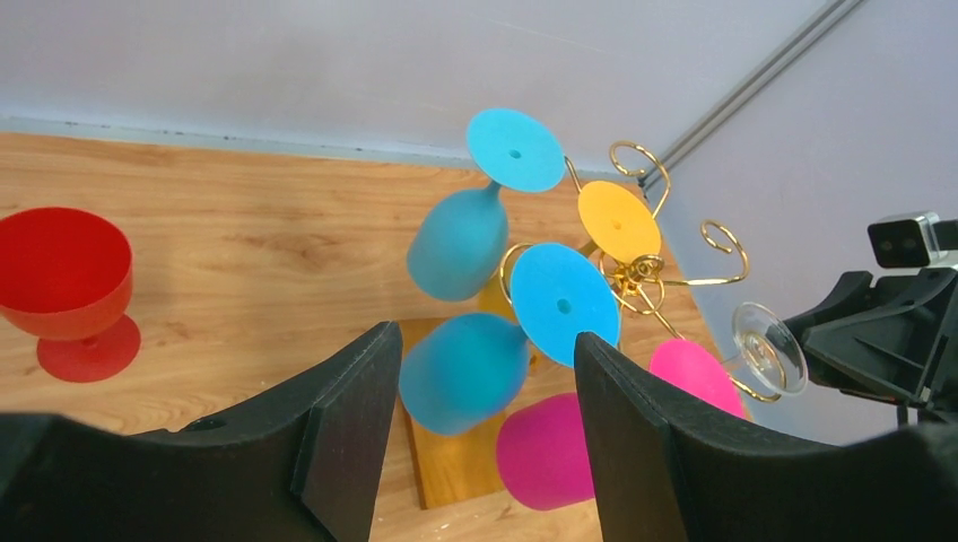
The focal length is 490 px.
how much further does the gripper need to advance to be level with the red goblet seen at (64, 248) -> Roughly 0.160 meters ahead of the tips.
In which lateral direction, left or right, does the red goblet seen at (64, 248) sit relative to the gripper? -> Going by the photo, left.
